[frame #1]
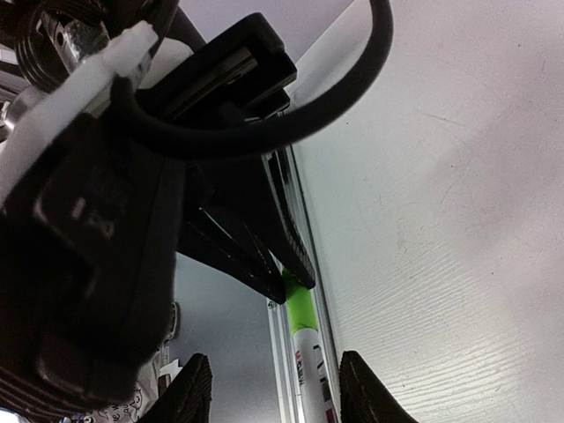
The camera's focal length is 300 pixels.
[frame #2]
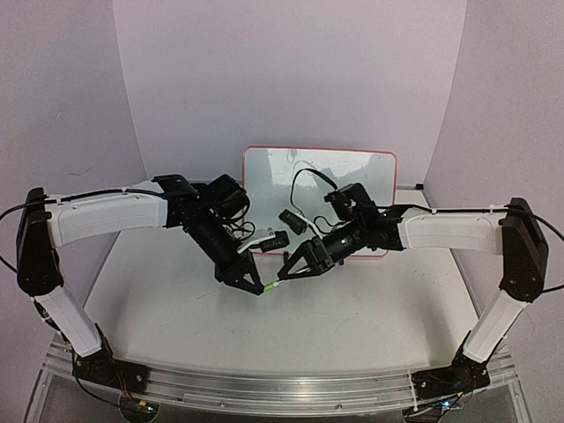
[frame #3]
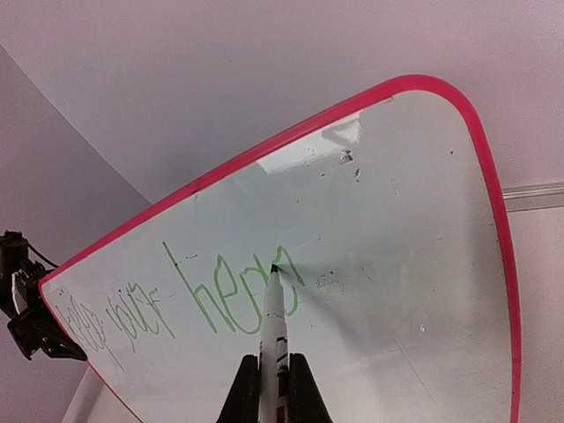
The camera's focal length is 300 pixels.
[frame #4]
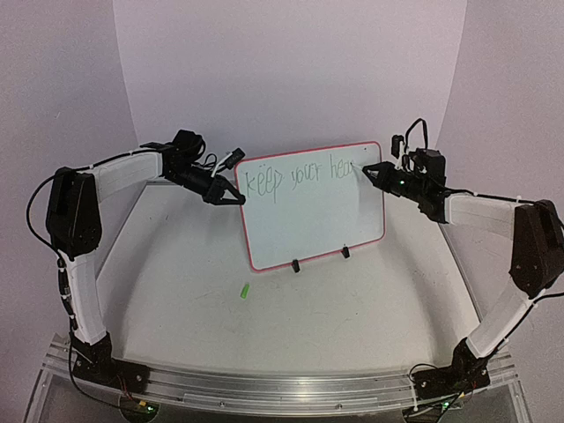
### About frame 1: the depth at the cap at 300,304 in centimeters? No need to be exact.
The camera is 12 cm from the cap at 300,304.

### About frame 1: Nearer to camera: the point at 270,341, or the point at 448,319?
The point at 448,319 is closer.

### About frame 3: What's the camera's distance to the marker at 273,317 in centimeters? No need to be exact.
Approximately 11 cm.

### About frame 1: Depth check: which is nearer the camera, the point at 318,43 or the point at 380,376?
The point at 380,376 is the nearer one.

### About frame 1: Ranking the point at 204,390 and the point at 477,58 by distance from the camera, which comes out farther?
The farther one is the point at 477,58.

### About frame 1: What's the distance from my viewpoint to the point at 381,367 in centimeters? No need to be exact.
Somewhere near 25 cm.

